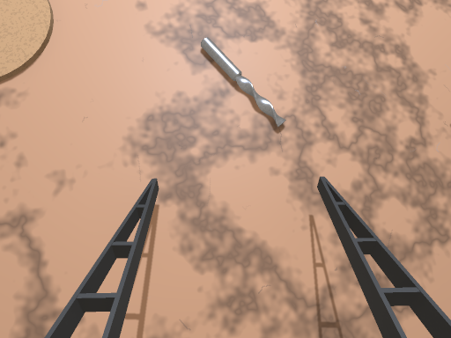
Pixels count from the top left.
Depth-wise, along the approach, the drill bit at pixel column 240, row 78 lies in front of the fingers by 7 cm.
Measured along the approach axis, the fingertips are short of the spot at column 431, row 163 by 3 cm.
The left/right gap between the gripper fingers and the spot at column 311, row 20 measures 6 cm right.
